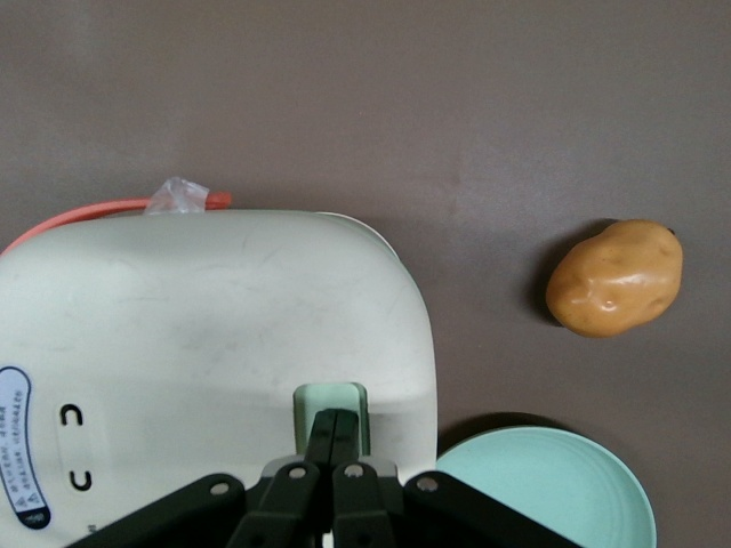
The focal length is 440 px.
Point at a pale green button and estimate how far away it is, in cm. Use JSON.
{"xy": [332, 404], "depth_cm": 15.4}
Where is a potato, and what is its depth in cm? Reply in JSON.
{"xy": [616, 277], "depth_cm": 27.5}
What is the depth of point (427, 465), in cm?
16.6
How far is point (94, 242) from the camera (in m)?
0.16
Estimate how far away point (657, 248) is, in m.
0.28
